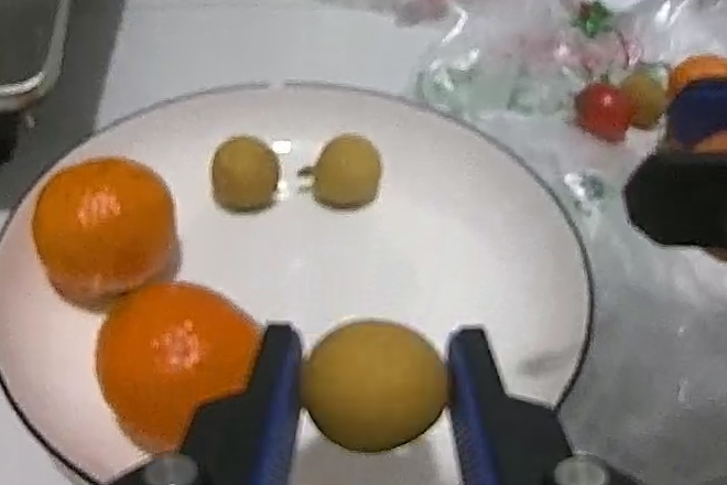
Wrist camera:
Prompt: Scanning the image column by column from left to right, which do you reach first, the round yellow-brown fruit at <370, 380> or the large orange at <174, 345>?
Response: The large orange

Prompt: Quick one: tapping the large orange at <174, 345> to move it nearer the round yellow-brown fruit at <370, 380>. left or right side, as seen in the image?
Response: Left

